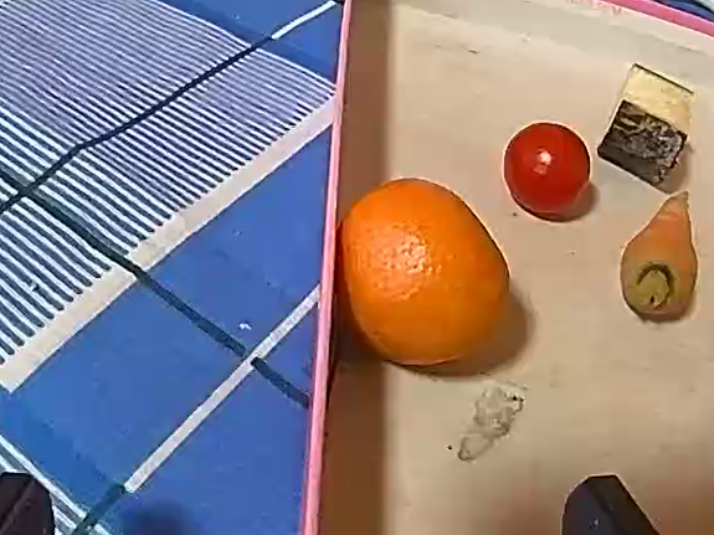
[request] How wide should I open the fingers to get around the cherry tomato near x=543, y=160?
A) 1.1 cm
B) 2.5 cm
[reply] B
[request] How far is the cherry tomato near x=543, y=160 from where the picture was taken?
A) 30.3 cm
B) 20.4 cm
C) 13.7 cm
D) 45.0 cm
[reply] B
